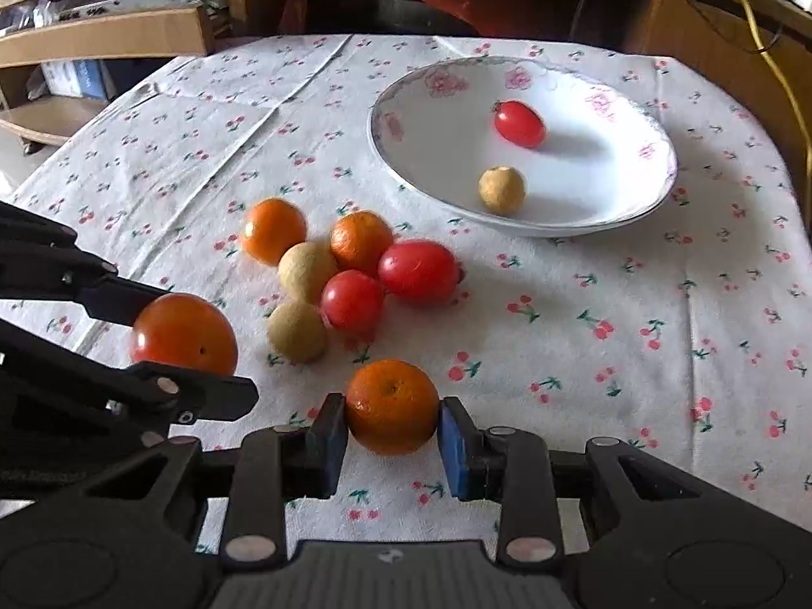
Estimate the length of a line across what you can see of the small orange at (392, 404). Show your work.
Physical size ≈ 2.9 cm
Edges: (392, 359), (392, 454)
Size in pixels = 454 - 359 = 95 px
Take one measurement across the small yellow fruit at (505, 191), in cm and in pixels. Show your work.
Physical size ≈ 2.4 cm
Edges: (479, 191), (525, 191)
Size in pixels = 525 - 479 = 46 px
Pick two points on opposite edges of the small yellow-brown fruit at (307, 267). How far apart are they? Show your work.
Physical size ≈ 2.8 cm
Edges: (289, 295), (323, 244)
Size in pixels = √((323 - 289)² + (295 - 244)²) = 61 px
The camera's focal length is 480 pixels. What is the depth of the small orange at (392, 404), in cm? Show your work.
Depth = focal length · physical size / size in pixels = 480 · 2.9 / 95 = 14.7 cm
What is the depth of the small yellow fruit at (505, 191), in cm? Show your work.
Depth = focal length · physical size / size in pixels = 480 · 2.4 / 46 = 25.0 cm
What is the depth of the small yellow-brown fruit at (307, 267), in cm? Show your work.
Depth = focal length · physical size / size in pixels = 480 · 2.8 / 61 = 22.0 cm
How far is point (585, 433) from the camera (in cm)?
17.7
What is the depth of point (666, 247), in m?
0.24
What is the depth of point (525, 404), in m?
0.19
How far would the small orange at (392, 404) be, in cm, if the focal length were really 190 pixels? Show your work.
Depth = focal length · physical size / size in pixels = 190 · 2.9 / 95 = 5.8 cm
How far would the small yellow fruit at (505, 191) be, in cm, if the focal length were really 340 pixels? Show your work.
Depth = focal length · physical size / size in pixels = 340 · 2.4 / 46 = 17.7 cm
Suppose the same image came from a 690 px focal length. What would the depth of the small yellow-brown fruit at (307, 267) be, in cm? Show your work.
Depth = focal length · physical size / size in pixels = 690 · 2.8 / 61 = 31.7 cm
